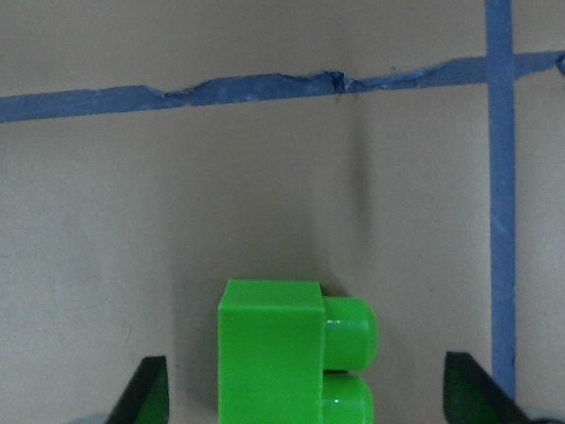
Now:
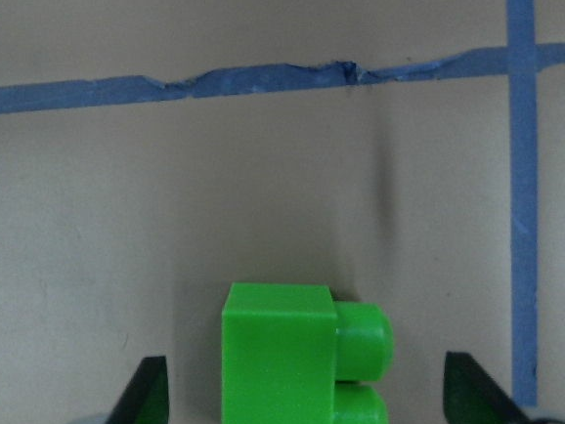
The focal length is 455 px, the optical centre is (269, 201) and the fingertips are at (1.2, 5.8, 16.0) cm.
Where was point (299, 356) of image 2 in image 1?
[289, 348]
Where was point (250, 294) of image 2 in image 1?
[245, 290]
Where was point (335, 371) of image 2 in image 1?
[323, 362]
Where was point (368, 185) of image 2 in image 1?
[355, 187]
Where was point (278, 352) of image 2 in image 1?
[270, 344]
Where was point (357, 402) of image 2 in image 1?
[344, 391]
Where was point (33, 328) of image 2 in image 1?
[43, 322]
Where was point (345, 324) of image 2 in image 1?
[333, 318]
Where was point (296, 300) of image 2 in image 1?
[287, 295]
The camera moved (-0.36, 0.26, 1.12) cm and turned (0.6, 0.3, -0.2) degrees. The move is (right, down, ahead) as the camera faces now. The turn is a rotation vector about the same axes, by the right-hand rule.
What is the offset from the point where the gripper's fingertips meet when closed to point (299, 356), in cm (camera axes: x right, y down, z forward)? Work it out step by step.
In image 1: (289, 348)
Lens distortion: small
Without the rotation = (289, 348) rotated by (-0.6, -0.3, 0.2) degrees = (286, 353)
Shift in x = 286 − 299 = -13 px
Pixels from centre = 286 − 269 = 17 px
Depth = (focal length × move right − pixels from centre × move ahead) / shift = (455 × (-0.36) − 17 × 1.12) / (-13) = (-163.8 − 19.04) / (-13) = -182.84 / (-13) = 14.1 cm
Right of the camera = (x − centre x) × depth / focal length = (299 − 269) × 14.1 / 455 = 0.9 cm
Down from the camera = (y − centre y) × depth / focal length = (356 − 201) × 14.1 / 455 = 4.8 cm
Offset = (right, down, depth) − fingertips = (0.9, 4.8, 14.1) − (1.2, 5.8, 16.0) = (-0.3, -1.0, -1.9) cm
Between the fingers? maybe
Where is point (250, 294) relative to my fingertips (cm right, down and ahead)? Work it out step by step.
In image 1: (245, 290)
Lens distortion: small
Without the rotation = (245, 290) rotated by (-0.6, -0.3, 0.2) degrees = (242, 295)
Shift in x = 242 − 250 = -8 px, too small to triangulate
Depth ≈ 16.5 cm
Right of the camera = (x − centre x) × depth / focal length = (250 − 269) × 16.5 / 455 = -0.7 cm
Down from the camera = (y − centre y) × depth / focal length = (294 − 201) × 16.5 / 455 = 3.4 cm
Offset = (right, down, depth) − fingertips = (-0.7, 3.4, 16.5) − (1.2, 5.8, 16.0) = (-1.9, -2.4, 0.5) cm
Between the fingers? no
